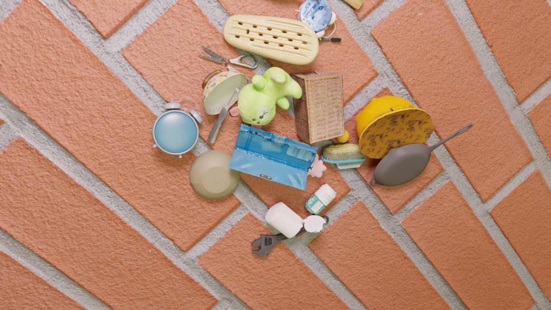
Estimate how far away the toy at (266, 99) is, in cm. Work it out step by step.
Edge pixels: (242, 120), (291, 77)
Physical size across the view: about 17.9 cm
Size in pixels = sqrt((291 - 242)^2 + (120 - 77)^2) = 65 px
Focal length: about 390 px
Depth = focal length * physical size / size in pixels = 390 * 17.9 / 65 = 107.4 cm
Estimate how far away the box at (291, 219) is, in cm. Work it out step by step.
Edge pixels: (266, 212), (321, 230)
Physical size across the view: about 17.8 cm
Size in pixels = sqrt((321 - 266)^2 + (230 - 212)^2) = 58 px
Depth = focal length * physical size / size in pixels = 390 * 17.8 / 58 = 119.7 cm
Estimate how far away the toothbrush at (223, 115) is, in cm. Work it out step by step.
Edge pixels: (237, 87), (209, 143)
Physical size across the view: about 17.3 cm
Size in pixels = sqrt((237 - 209)^2 + (143 - 87)^2) = 63 px
Depth = focal length * physical size / size in pixels = 390 * 17.3 / 63 = 107.1 cm
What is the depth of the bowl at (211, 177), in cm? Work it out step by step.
Edge pixels: (189, 174), (240, 174)
Physical size across the view: about 14.9 cm
Size in pixels = 240 - 189 = 51 px
Depth = focal length * physical size / size in pixels = 390 * 14.9 / 51 = 113.9 cm
